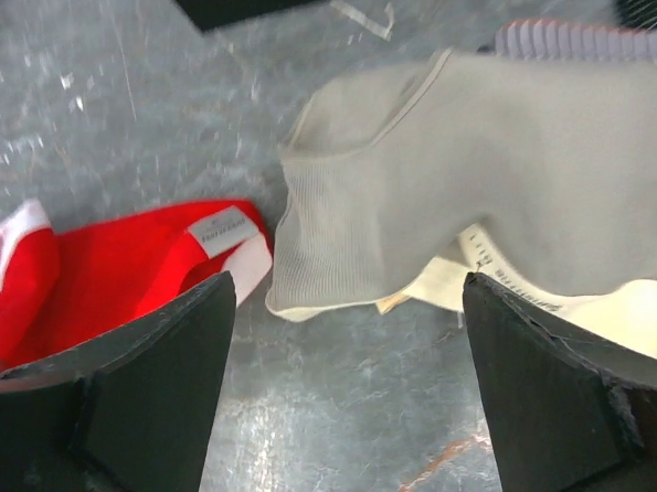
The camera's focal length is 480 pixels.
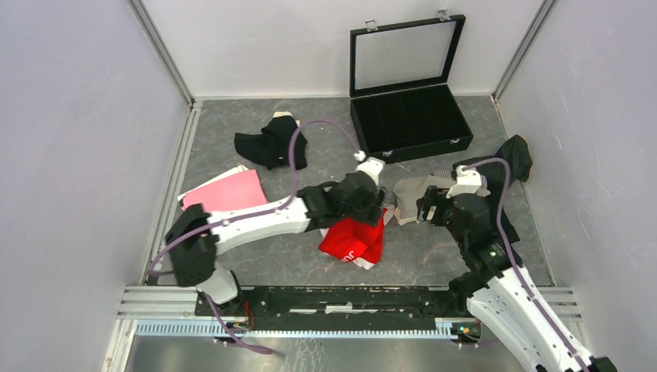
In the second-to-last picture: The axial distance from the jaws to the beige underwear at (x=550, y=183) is 2.7 inches.
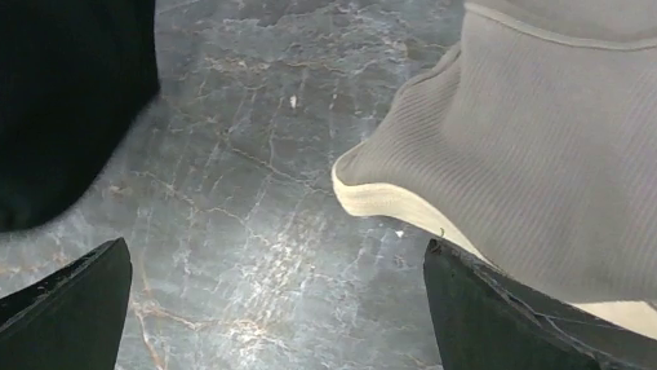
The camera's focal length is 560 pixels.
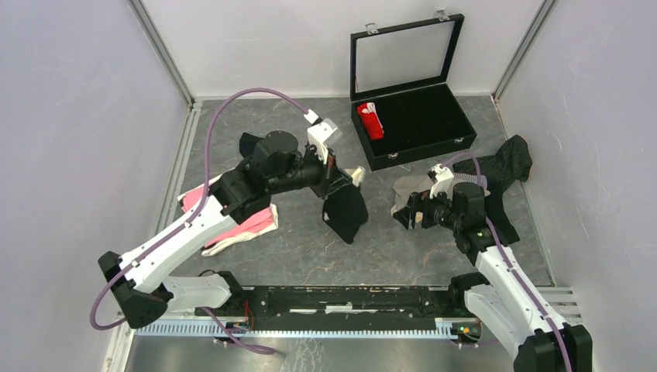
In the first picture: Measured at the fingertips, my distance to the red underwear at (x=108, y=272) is 8.8 inches.
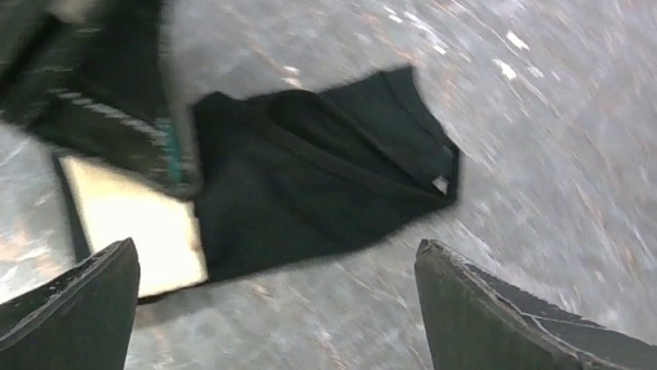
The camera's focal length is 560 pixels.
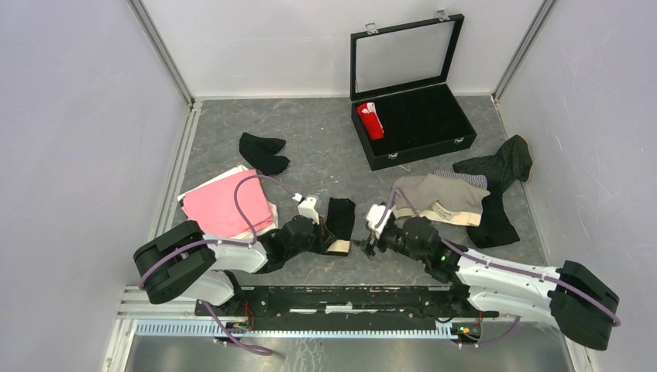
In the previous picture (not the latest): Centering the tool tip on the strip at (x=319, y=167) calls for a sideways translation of 0.7 inches to the right.
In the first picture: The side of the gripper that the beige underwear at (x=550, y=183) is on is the right.
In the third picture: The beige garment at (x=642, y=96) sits 4.5 inches from the gripper's fingertips.
